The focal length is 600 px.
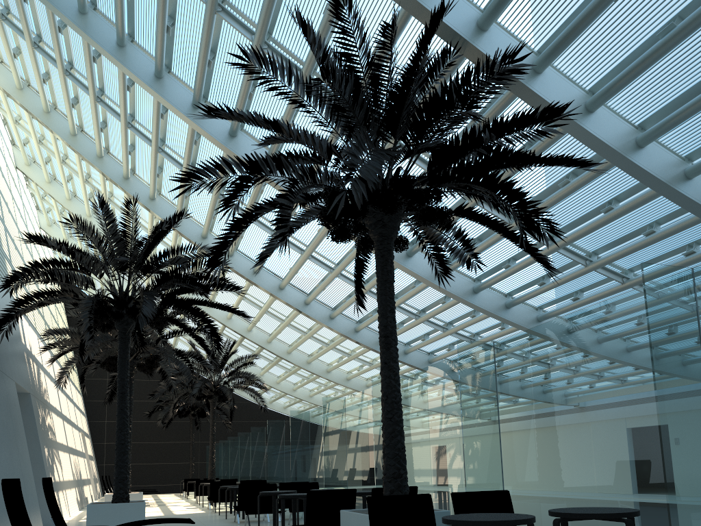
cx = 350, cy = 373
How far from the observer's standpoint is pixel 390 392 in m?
7.35

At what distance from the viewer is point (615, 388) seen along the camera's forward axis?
5460 millimetres

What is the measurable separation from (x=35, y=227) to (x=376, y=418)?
74.5ft

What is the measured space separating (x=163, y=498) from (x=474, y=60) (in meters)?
25.2

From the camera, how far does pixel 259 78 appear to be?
6749 millimetres

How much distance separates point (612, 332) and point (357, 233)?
3.94m

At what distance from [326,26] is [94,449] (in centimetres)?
3014

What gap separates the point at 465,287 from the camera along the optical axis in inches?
573

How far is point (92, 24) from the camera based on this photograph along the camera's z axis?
41.0 feet

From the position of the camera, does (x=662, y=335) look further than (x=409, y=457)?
No

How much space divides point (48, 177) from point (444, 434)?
2114 cm

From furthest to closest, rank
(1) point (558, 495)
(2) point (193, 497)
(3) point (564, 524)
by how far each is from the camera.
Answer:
(2) point (193, 497), (1) point (558, 495), (3) point (564, 524)

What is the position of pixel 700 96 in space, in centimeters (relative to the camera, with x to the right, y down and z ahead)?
(453, -359, 772)

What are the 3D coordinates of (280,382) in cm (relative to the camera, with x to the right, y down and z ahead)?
(-366, 44, 3109)

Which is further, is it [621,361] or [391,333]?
[391,333]

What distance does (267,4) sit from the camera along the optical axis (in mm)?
9473

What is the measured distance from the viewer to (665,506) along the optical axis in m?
4.91

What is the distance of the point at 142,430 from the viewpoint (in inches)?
1378

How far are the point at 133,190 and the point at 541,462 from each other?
1614 centimetres

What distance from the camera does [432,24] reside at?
23.0 ft

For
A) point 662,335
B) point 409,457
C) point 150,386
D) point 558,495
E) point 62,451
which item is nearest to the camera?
point 662,335

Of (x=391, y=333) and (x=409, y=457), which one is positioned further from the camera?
(x=409, y=457)

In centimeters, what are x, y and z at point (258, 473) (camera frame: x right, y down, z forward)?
(-312, 337, 2025)
